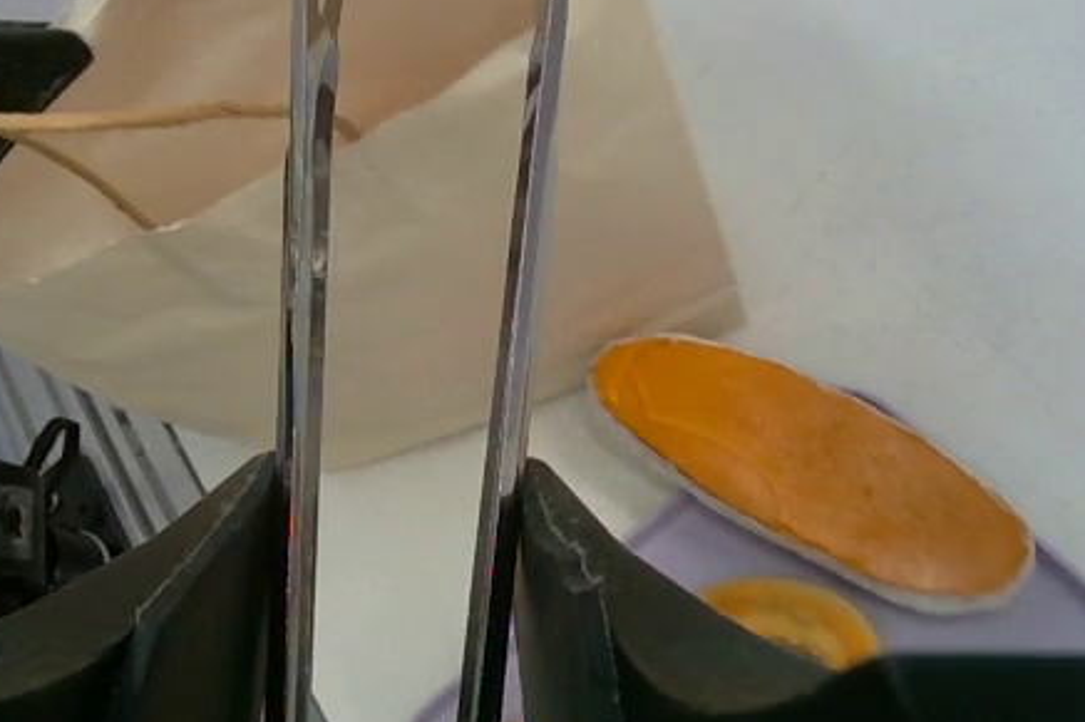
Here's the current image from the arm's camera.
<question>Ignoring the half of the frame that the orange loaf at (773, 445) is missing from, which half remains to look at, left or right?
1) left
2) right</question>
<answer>2)</answer>
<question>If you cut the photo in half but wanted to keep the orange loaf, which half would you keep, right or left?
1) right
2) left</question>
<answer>1)</answer>
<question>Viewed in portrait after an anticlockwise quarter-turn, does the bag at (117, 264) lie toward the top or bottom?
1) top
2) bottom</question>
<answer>2)</answer>
